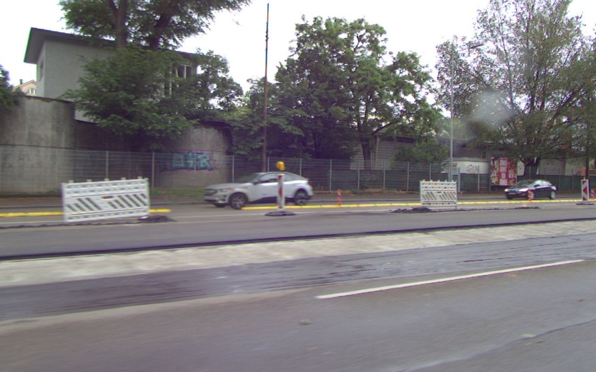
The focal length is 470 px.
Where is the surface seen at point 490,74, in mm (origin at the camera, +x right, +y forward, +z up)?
(18550, 46582, 10486)

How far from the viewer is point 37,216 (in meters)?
12.3

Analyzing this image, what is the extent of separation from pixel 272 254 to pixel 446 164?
34.1m

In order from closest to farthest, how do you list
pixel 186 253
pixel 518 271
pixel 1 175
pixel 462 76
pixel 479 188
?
pixel 518 271 < pixel 186 253 < pixel 1 175 < pixel 479 188 < pixel 462 76

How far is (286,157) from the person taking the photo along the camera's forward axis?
1350 inches

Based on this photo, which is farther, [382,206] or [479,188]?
[479,188]

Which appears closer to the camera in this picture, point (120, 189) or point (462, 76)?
point (120, 189)

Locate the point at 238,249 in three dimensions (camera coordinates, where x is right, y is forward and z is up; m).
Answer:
(-1.09, 8.54, -1.12)

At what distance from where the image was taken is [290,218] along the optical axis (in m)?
12.5

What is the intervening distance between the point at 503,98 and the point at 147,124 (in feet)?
133

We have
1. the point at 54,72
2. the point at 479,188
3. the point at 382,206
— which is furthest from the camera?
the point at 479,188

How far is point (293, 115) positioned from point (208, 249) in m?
22.6

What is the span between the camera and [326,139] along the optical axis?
36.7 m

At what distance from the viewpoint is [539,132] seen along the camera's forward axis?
4080 centimetres

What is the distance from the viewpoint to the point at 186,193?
13.3 metres

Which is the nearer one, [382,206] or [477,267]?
[477,267]

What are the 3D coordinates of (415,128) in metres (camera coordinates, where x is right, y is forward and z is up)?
(9.38, 38.43, 4.44)

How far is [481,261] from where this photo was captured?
8.28 metres

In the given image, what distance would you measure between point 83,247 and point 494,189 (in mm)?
41218

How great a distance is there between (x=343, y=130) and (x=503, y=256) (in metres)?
23.7

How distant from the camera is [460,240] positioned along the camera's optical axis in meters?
10.6

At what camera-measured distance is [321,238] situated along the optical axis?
1022 cm

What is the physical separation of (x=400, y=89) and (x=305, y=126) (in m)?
7.42
